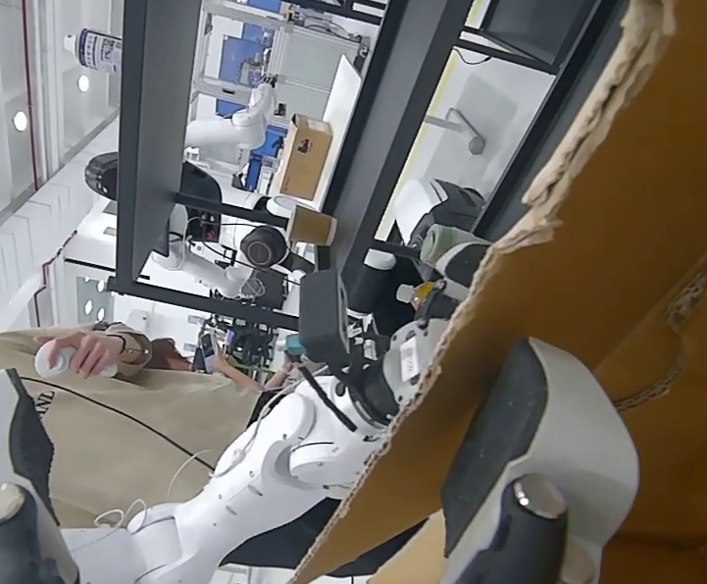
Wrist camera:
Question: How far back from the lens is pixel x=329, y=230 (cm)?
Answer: 81.4

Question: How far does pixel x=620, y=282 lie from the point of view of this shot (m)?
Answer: 0.107

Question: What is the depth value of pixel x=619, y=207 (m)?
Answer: 0.097

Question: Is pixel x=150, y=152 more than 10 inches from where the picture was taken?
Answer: Yes

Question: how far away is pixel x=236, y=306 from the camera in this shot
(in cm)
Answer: 70.4

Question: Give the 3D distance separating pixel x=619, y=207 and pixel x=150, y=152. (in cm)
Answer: 59.8

